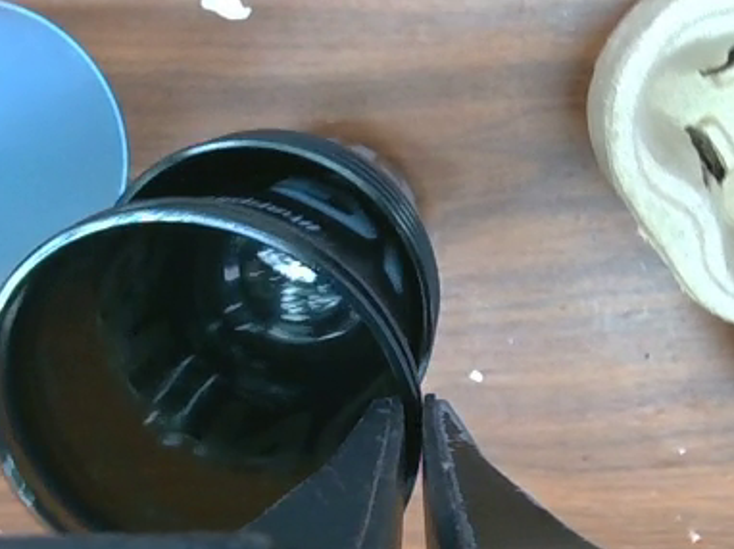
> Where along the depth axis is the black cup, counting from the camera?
Looks like 205 mm.
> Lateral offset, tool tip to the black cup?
Should be 62 mm left.
